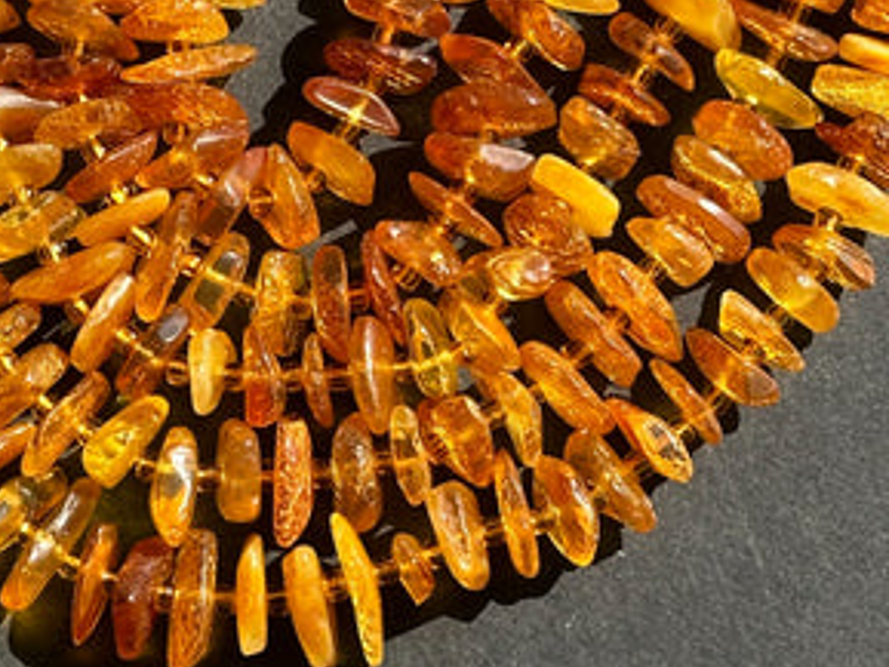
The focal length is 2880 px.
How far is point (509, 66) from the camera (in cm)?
26.5
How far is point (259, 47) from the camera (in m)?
0.274
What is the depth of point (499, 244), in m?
0.264
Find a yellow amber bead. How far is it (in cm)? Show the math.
Position in the image: (358, 585)
Edges: (336, 514), (379, 662)
Size in the image = sqrt((379 - 336)^2 + (662 - 514)^2) = 154 px
Real size ≈ 1.4 cm
Depth = focal length * real size / size in the image = 2880 * 1.4 / 154 = 26.2 cm
